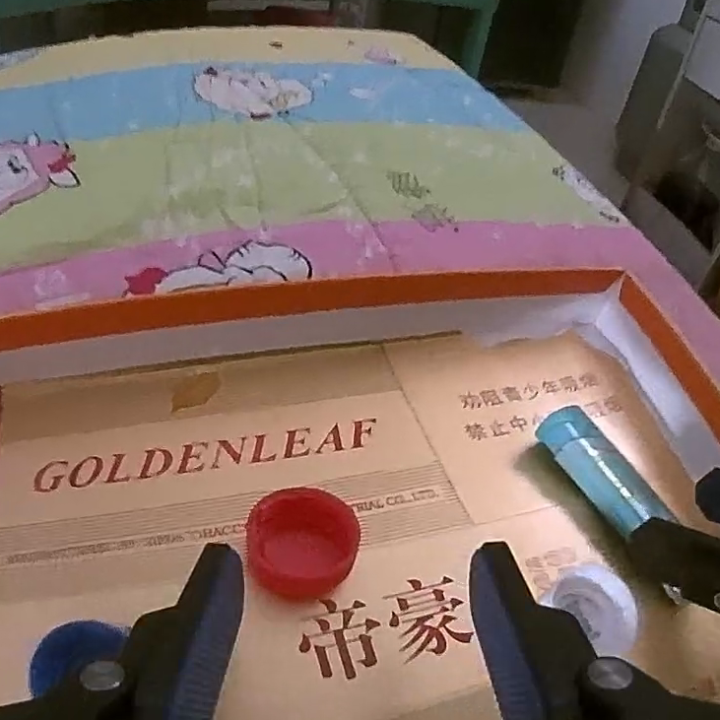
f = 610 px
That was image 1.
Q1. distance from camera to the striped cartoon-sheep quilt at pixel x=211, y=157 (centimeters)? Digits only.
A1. 31.5

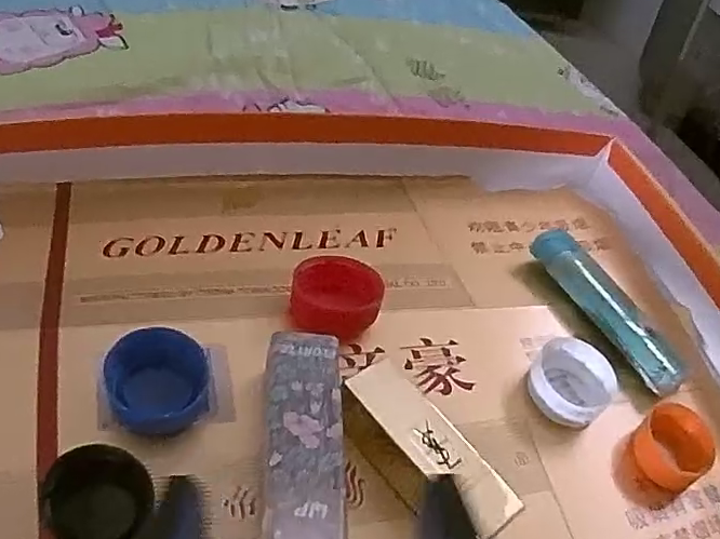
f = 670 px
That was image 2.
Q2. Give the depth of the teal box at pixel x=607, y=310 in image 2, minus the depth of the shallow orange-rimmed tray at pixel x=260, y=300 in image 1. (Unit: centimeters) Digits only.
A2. 3.6

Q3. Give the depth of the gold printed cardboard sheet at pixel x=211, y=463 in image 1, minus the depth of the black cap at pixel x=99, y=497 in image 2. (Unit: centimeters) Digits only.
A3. 2.5

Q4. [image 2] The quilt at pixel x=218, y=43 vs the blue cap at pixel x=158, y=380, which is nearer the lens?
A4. blue cap

